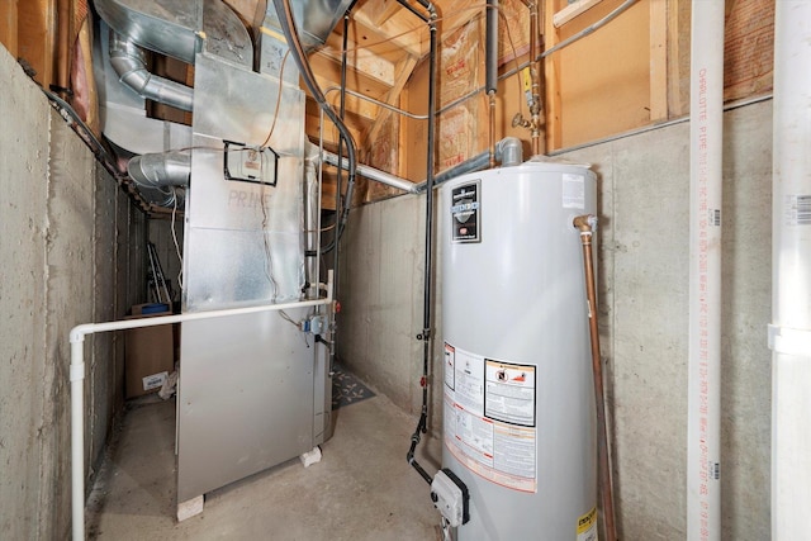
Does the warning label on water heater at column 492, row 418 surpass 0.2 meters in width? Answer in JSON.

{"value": true}

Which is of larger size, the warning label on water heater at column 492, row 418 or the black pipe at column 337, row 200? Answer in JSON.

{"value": "black pipe"}

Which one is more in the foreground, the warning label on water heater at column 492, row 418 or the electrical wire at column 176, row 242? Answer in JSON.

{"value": "warning label on water heater"}

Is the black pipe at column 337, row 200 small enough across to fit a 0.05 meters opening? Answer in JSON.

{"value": true}

